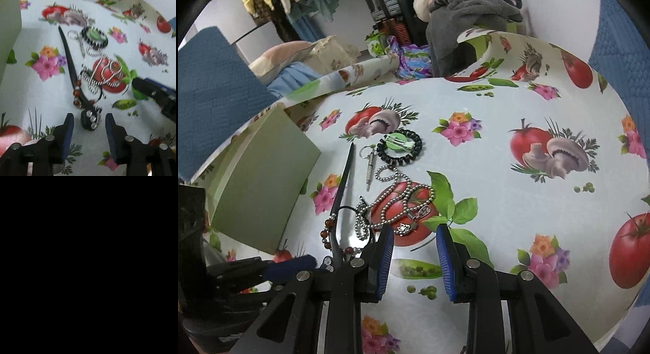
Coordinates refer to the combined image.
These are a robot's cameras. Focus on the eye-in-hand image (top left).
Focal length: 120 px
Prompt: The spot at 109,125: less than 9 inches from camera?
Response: Yes.

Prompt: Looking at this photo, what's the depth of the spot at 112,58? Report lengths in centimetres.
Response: 21.0

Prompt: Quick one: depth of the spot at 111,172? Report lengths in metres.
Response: 0.147

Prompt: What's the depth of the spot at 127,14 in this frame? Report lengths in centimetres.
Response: 39.8

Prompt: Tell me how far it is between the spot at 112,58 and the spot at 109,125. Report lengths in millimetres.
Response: 147

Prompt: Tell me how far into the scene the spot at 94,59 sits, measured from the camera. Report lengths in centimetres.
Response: 19.0

